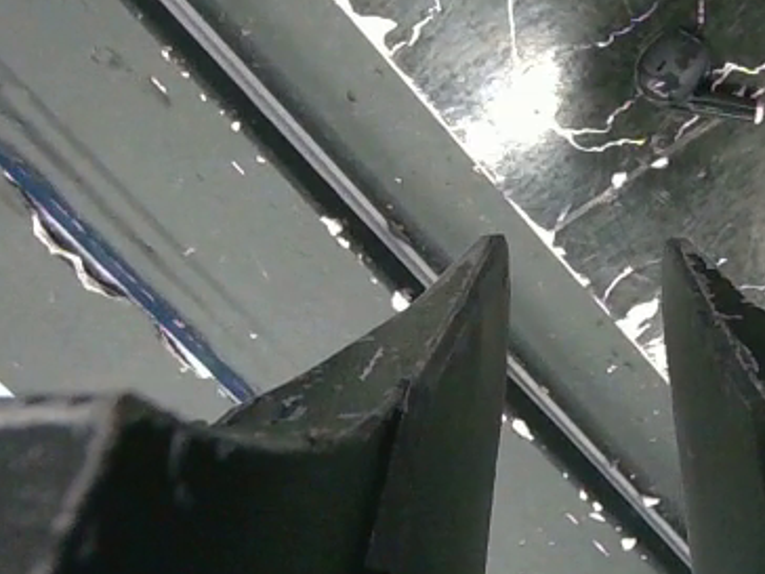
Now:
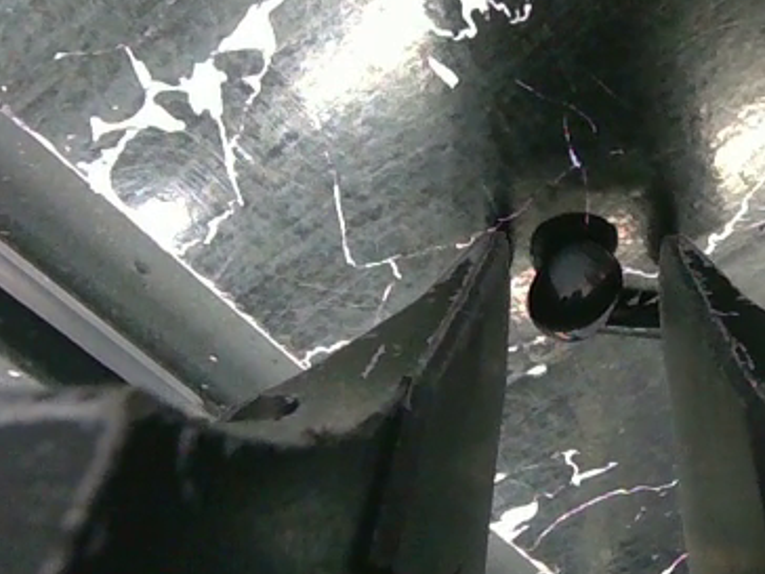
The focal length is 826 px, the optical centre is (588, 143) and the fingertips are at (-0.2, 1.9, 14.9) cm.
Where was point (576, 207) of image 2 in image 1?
[692, 8]
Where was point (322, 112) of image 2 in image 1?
out of view
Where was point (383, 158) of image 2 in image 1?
out of view
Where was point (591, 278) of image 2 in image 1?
[703, 72]
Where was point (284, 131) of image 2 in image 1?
out of view
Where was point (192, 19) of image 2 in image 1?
out of view
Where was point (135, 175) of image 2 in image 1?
out of view
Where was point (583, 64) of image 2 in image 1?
out of view
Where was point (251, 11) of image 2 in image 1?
out of view
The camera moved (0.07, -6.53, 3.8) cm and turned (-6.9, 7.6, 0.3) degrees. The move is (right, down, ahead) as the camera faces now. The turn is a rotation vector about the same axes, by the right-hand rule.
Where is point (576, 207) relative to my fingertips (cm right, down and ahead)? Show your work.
Match in image 1: (692, 8)
Lens distortion: small
Corrected for the turn = (692, 8) rotated by (6.9, -7.6, -0.3) degrees = (582, -96)
Disparity in y = -96 - 207 = -303 px
Pixels from centre = -96 - 143 = -239 px
Depth = (focal length * move down - pixels from centre * move ahead) / disparity = (826 * (-6.53) - (-239) * 3.8) / (-303) = (-5393.78 - (-908.2)) / (-303) = -4485.58 / (-303) = 14.8 cm
Right of the camera = (x - centre x) * depth / focal length = (576 - 588) * 14.8 / 826 = -0.2 cm
Down from the camera = (y - centre y) * depth / focal length = (207 - 143) * 14.8 / 826 = 1.1 cm
Offset = (right, down, depth) - fingertips = (-0.2, 1.1, 14.8) - (-0.2, 1.9, 14.9) = (0.0, -0.8, -0.1) cm
Between the fingers? maybe
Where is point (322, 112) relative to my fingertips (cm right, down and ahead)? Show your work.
Match in image 1: out of view, so can't triangulate
Depth by eye ~ 13.9 cm
Right of the camera = (x - centre x) * depth / focal length = (322 - 588) * 13.9 / 826 = -4.5 cm
Down from the camera = (y - centre y) * depth / focal length = (112 - 143) * 13.9 / 826 = -0.5 cm
Offset = (right, down, depth) - fingertips = (-4.5, -0.5, 13.9) - (-0.2, 1.9, 14.9) = (-4.3, -2.4, -1.0) cm
Between the fingers? no
